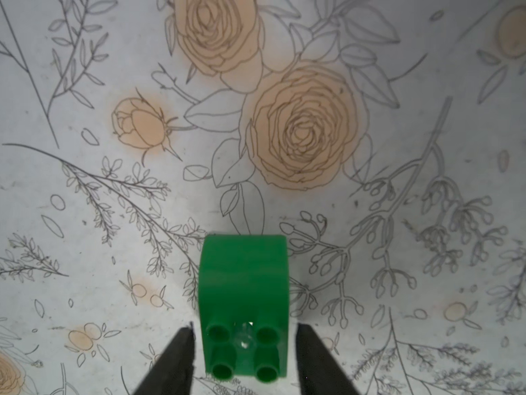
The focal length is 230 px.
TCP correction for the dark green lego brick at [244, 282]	right: 1mm / up: 33mm
